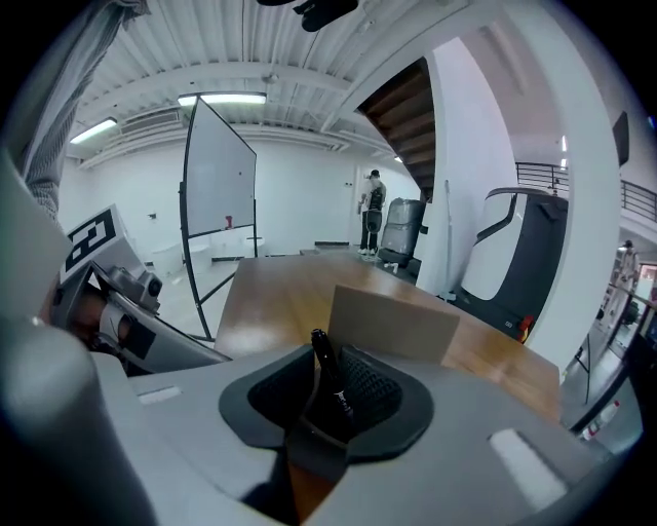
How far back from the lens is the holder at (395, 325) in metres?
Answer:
0.09
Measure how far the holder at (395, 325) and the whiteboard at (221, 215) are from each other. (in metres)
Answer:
1.34
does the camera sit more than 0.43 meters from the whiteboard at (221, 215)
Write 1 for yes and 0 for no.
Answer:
1
